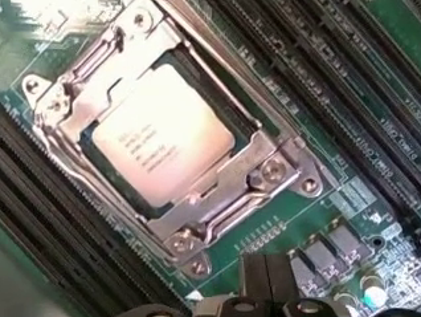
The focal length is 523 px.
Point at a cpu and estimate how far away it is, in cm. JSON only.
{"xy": [158, 139], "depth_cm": 18.6}
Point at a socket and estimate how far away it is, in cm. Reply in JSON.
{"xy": [72, 101], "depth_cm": 19.2}
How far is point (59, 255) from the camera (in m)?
0.213
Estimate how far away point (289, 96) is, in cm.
17.5
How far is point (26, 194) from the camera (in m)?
0.208
